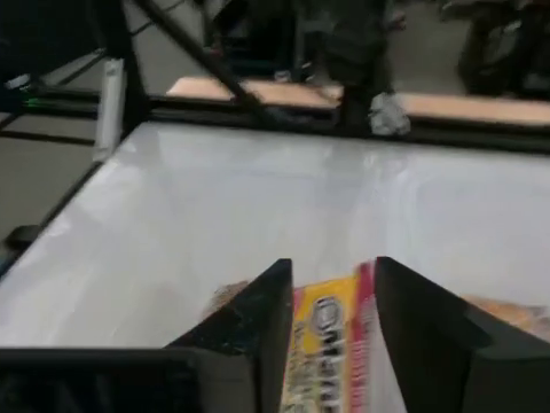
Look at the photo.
Along the camera's viewing axis, the point at column 456, row 59 is 2.859 meters out.
Seen from the camera, the point at column 403, row 102 lies at a depth of 0.637 meters.
The point at column 179, row 312 and the point at column 12, row 296 are 0.168 meters apart.
